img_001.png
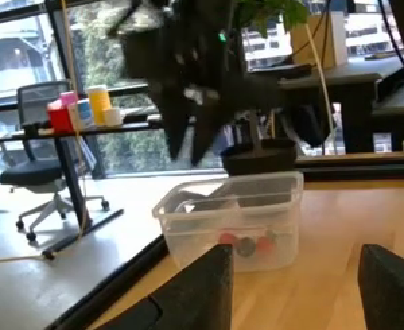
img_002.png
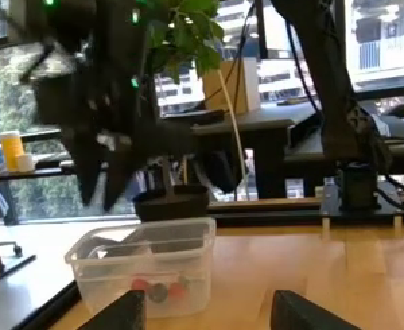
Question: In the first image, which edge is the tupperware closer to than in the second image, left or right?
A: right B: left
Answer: A

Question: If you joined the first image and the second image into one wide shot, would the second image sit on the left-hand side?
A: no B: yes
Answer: A

